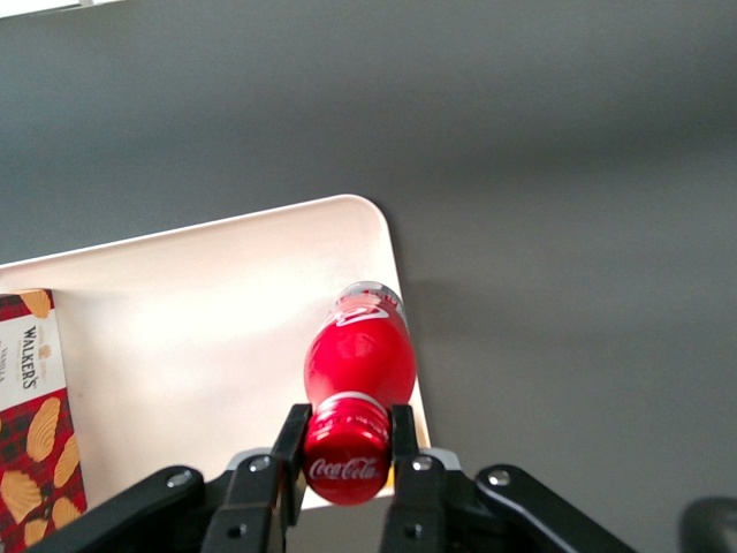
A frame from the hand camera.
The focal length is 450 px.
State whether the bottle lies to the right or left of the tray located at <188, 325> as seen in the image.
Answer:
Right.
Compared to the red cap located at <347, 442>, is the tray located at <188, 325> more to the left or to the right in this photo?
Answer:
Left.
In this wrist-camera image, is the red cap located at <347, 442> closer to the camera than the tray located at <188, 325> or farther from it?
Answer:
Closer.
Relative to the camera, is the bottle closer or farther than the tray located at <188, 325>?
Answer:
Closer.
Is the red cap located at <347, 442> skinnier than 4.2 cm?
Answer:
Yes.
